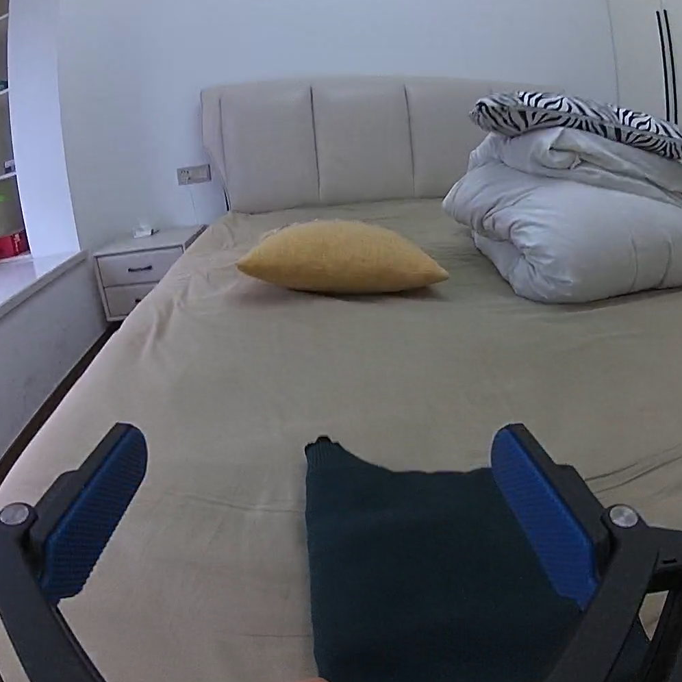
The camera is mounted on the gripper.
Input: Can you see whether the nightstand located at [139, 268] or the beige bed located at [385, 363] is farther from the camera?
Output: the nightstand
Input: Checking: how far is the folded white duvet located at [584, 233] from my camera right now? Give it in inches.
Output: 26.2 inches
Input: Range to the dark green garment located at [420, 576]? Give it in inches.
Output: 10.5 inches
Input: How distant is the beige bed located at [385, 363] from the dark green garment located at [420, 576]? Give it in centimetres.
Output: 35.2 centimetres
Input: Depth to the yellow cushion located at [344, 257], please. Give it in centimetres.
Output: 81.2 centimetres
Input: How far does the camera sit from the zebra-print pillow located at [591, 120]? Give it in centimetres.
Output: 66.6 centimetres
